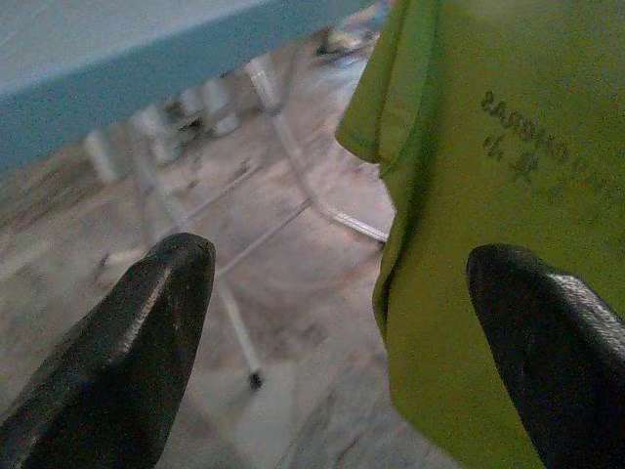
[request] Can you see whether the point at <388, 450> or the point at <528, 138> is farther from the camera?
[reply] The point at <388, 450>
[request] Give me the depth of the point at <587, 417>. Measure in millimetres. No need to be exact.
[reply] 61 mm
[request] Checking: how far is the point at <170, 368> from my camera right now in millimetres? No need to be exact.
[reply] 71 mm
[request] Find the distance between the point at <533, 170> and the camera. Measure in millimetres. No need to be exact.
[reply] 301 mm
